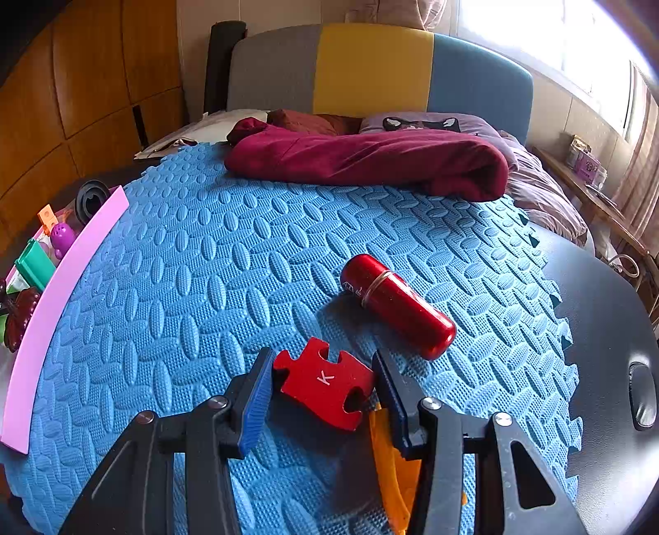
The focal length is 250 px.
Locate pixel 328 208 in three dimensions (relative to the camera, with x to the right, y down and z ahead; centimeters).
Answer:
(0.4, -6.9, 21.6)

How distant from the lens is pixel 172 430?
2.47 inches

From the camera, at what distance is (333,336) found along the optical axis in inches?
5.39

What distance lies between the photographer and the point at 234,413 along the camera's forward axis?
0.071m

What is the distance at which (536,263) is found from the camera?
0.616 ft

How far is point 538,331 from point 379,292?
137 mm

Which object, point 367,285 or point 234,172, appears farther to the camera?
point 234,172

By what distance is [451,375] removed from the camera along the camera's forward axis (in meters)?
0.121

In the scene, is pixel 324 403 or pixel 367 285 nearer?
pixel 324 403

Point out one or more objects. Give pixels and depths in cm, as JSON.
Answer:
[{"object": "red metal cylinder", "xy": [397, 304], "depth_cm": 12.4}, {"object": "blue foam mat", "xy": [205, 268], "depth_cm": 16.8}]

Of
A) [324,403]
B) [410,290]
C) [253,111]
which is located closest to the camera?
[324,403]

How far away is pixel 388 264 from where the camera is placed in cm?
17.3

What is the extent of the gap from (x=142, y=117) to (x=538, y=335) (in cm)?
147.6

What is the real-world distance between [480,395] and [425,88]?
0.842m

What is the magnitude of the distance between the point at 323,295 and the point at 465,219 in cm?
17.4

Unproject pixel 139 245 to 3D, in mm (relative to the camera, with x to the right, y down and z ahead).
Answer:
(-170, -38, 185)

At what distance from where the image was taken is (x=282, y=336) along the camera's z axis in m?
0.135

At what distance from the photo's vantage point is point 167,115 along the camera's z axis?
0.913 meters
